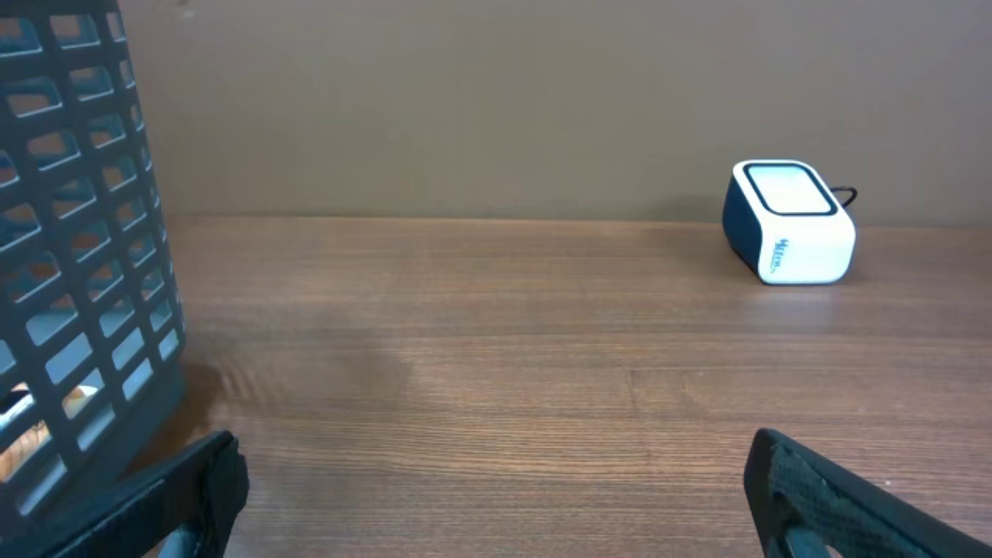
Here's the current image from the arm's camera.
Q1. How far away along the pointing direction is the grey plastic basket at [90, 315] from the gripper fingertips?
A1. ~0.132 meters.

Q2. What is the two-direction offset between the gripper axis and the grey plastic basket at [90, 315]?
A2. 0.191 meters left and 0.046 meters down.

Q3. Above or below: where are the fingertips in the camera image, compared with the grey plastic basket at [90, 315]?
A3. Below.

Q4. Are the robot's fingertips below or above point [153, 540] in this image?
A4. Above.

